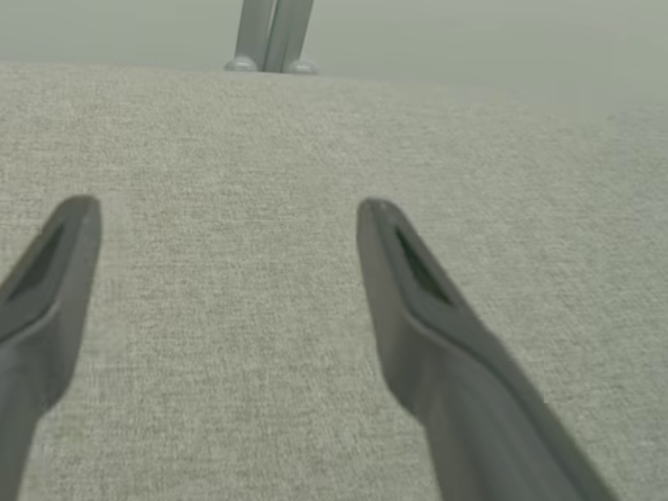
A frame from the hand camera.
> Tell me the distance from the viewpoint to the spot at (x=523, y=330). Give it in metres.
0.250 metres.
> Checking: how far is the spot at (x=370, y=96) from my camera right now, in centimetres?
39.1 centimetres.
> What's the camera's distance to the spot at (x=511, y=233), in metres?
0.294 metres.
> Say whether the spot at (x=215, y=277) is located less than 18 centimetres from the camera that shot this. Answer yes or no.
No.
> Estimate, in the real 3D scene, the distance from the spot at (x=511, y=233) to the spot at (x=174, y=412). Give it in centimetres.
17.2 centimetres.
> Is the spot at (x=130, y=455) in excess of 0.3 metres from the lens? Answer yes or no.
No.
